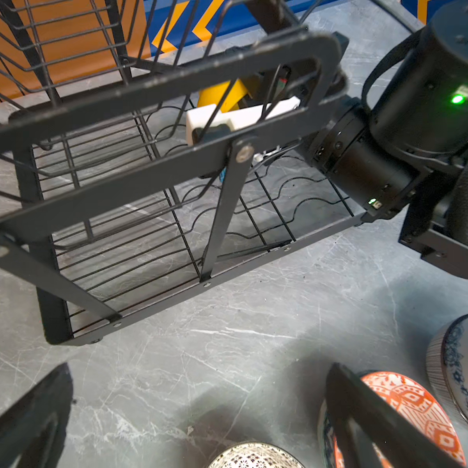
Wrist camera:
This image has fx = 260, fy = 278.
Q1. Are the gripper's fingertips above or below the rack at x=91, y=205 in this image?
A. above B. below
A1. B

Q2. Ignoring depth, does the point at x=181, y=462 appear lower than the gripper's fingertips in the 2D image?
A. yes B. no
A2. A

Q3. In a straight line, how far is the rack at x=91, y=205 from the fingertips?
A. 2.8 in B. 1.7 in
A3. A

